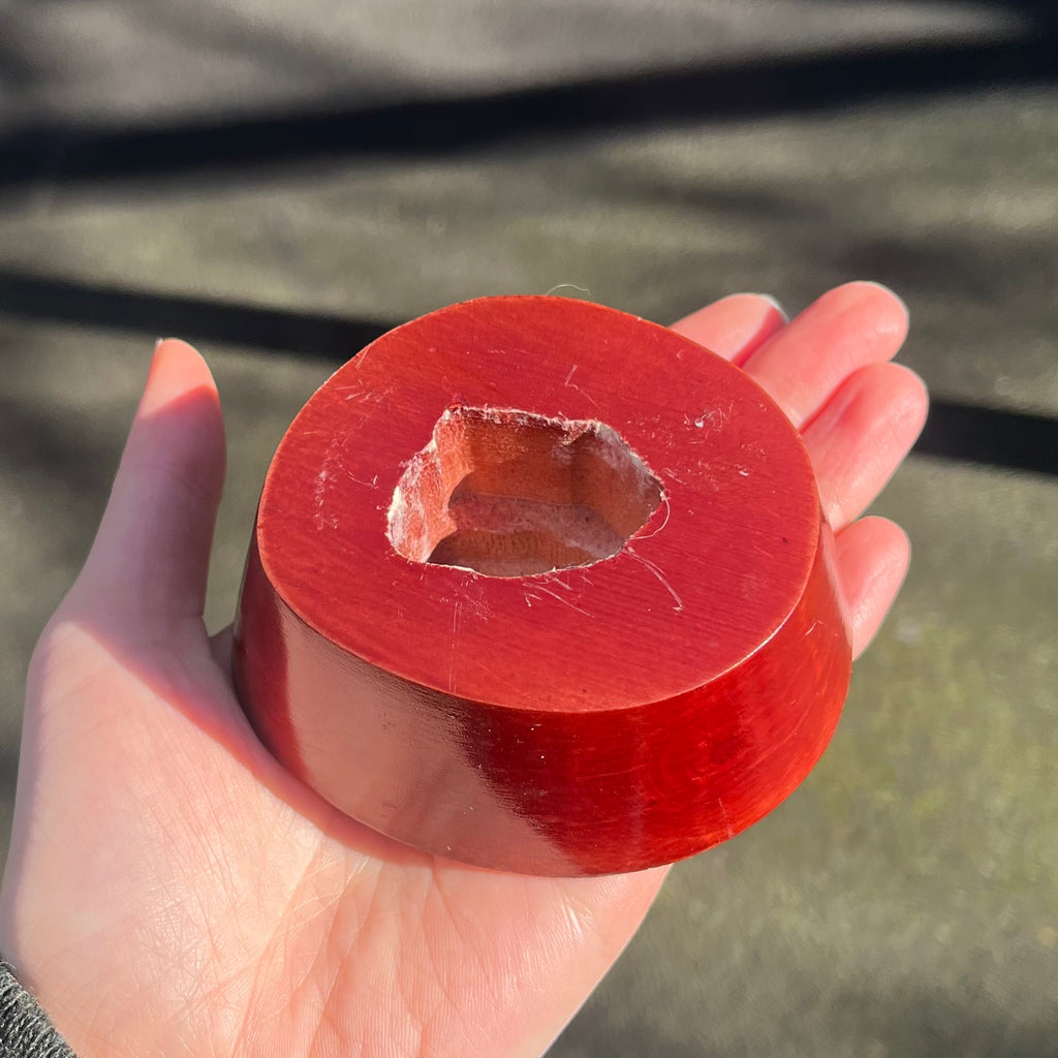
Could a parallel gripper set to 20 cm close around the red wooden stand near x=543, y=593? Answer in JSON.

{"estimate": true}

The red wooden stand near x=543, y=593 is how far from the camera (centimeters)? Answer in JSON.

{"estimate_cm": 26.4}

